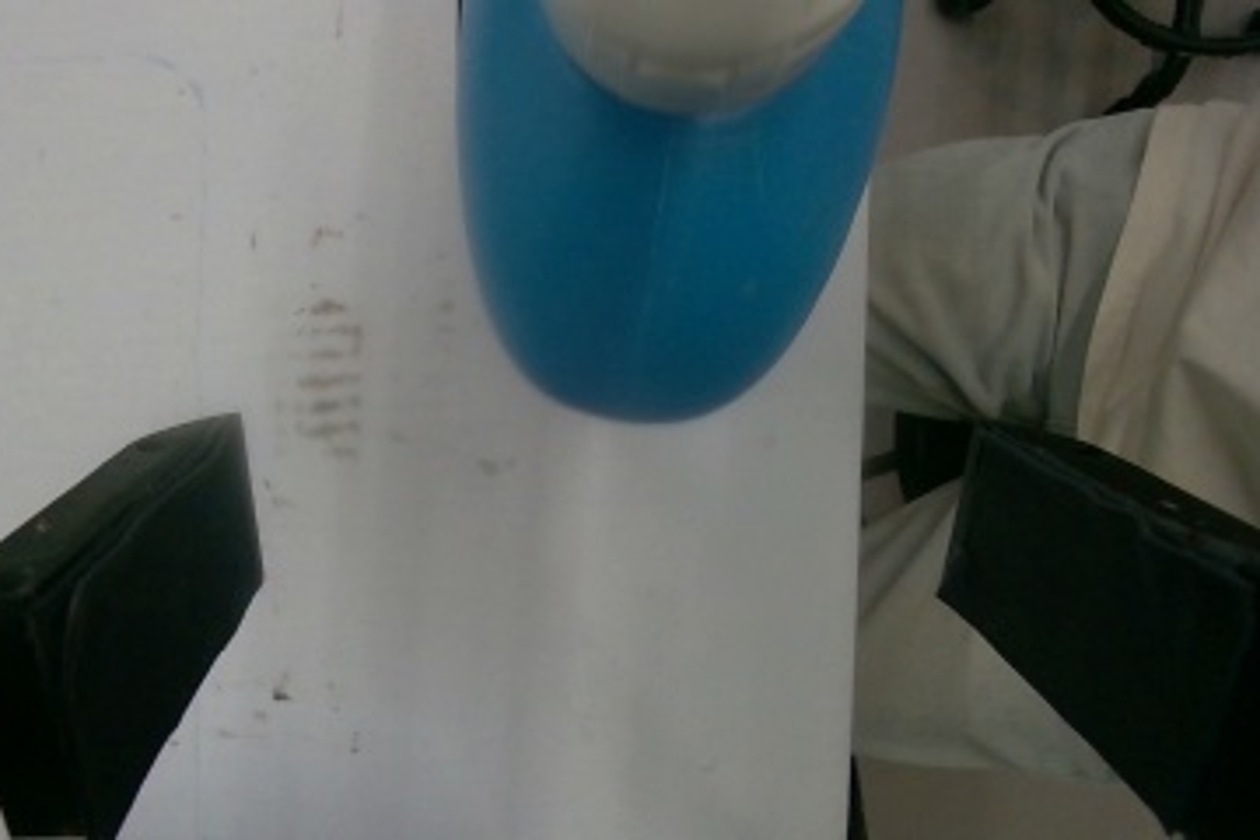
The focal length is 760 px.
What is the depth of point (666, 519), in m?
0.337
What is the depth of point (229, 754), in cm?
35.2
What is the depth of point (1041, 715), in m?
0.437
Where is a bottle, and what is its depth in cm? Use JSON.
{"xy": [677, 246], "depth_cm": 8.6}
